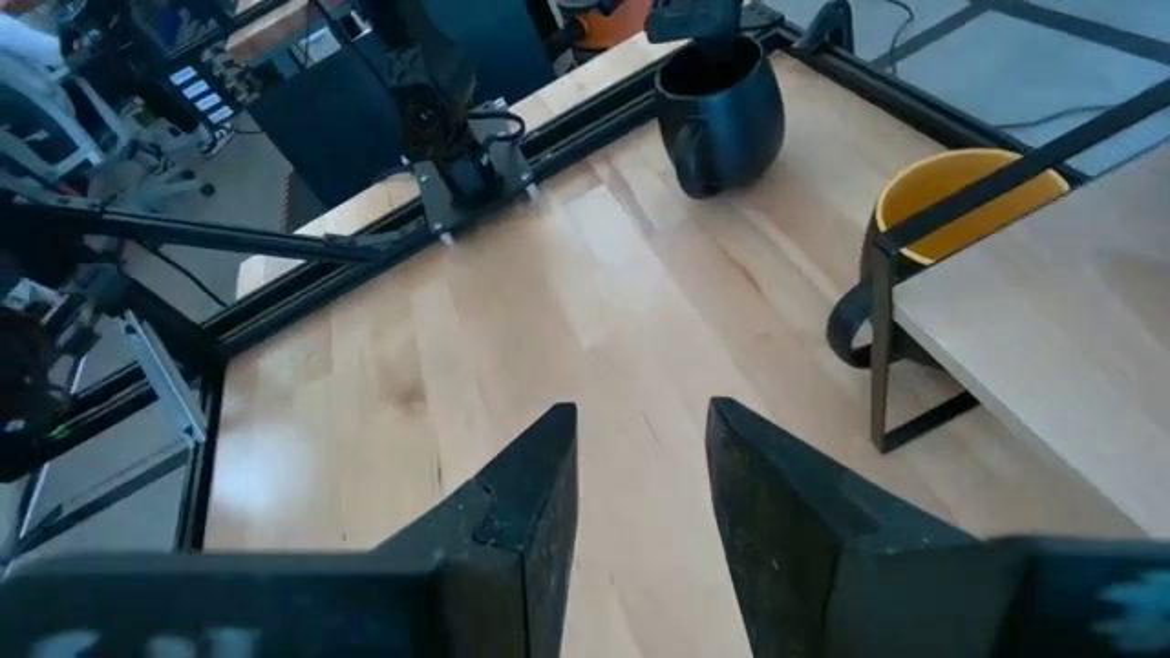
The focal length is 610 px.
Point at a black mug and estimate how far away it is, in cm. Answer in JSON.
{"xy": [721, 103], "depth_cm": 46.5}
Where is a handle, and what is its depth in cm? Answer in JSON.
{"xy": [691, 165], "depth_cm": 49.9}
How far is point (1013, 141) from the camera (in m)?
0.442
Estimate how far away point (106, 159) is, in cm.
295.2
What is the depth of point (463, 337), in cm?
56.0
